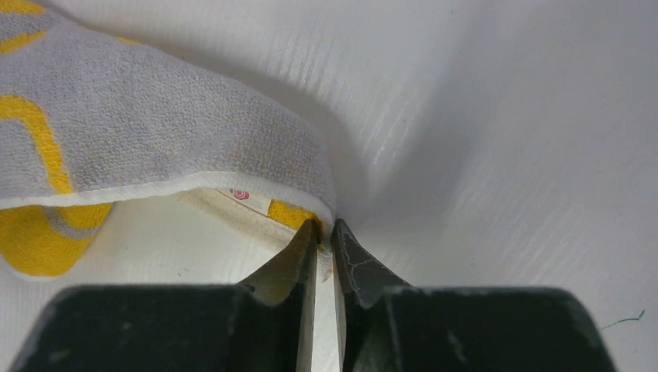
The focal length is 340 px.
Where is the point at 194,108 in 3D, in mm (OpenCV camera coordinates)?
(-51, -30, 129)

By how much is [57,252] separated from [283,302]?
0.177 m

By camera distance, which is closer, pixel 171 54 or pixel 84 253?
pixel 171 54

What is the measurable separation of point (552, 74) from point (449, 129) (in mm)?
38

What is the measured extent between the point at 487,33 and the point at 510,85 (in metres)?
0.020

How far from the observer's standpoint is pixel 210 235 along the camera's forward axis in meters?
0.169

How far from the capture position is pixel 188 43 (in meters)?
0.143

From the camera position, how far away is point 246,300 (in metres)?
0.040

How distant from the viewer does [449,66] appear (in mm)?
124

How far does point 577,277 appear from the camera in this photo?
0.135 meters

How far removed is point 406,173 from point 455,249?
39mm

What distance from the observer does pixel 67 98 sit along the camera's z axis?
13.3 centimetres

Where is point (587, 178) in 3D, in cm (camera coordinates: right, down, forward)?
(9.7, -0.3, 12.4)

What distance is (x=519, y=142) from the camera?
12.6 cm

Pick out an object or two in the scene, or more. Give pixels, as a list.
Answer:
- small red-printed label [242, 194]

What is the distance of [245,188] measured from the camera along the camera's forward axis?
0.412 ft

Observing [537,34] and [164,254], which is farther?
[164,254]

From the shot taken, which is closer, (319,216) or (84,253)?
(319,216)
